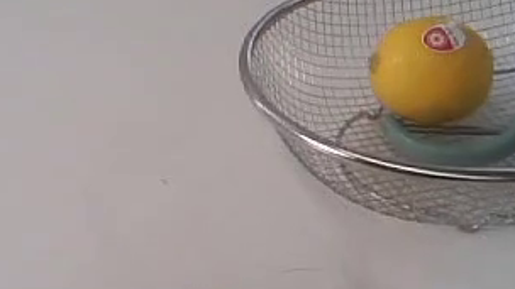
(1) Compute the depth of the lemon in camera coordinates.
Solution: roughly 42.1 centimetres
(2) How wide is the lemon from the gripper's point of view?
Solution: roughly 5.9 centimetres
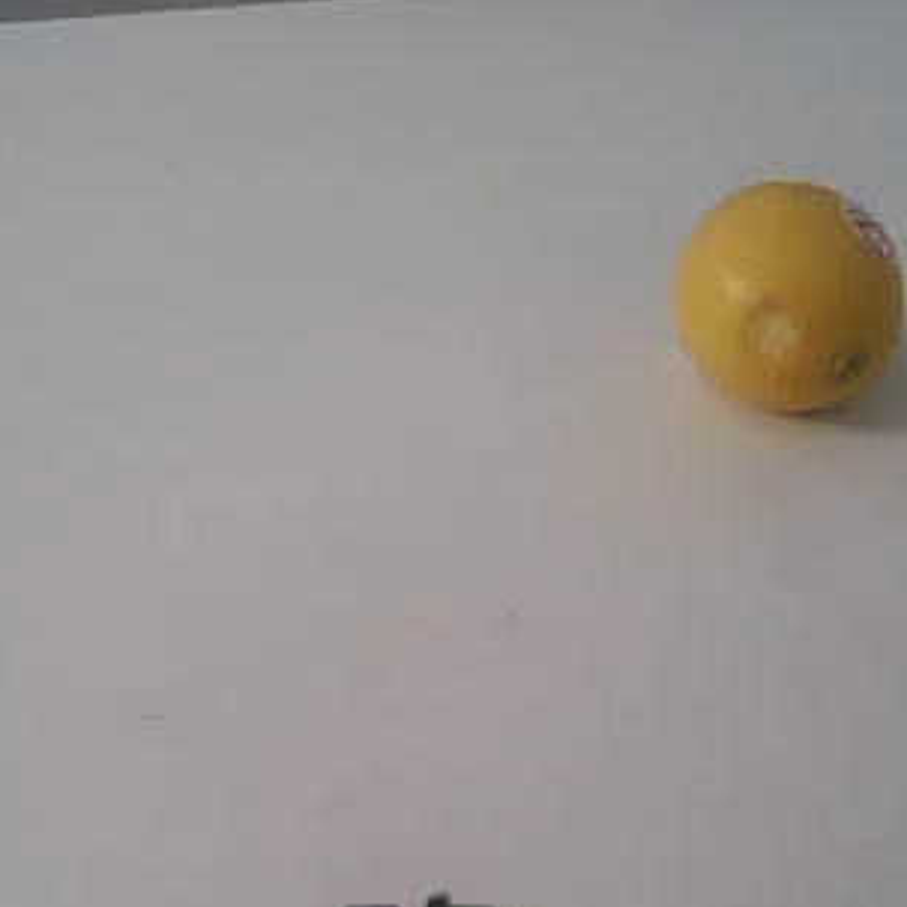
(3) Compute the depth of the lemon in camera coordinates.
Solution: roughly 36.4 centimetres
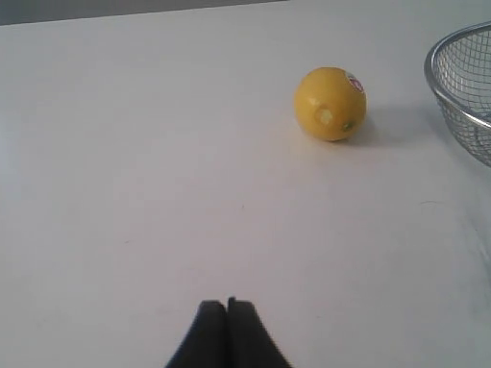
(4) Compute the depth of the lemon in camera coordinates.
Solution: roughly 36.6 centimetres
